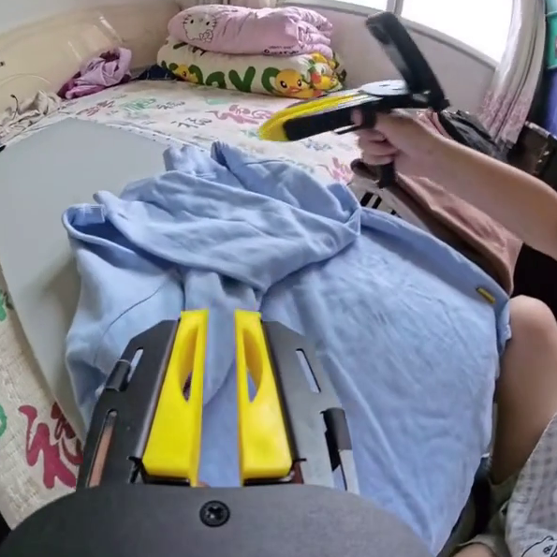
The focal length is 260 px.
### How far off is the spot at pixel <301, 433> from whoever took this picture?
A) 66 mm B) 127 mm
A

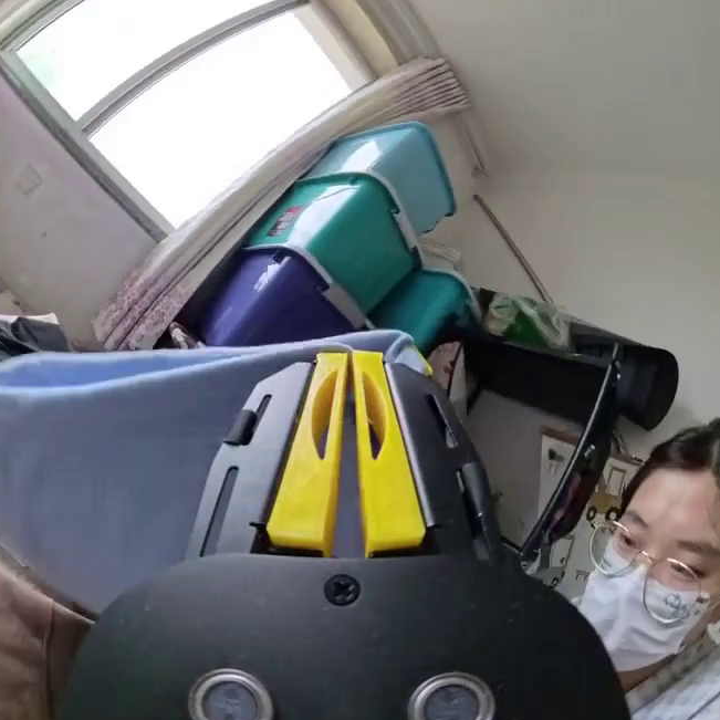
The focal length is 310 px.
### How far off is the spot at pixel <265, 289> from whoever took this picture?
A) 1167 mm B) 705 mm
B

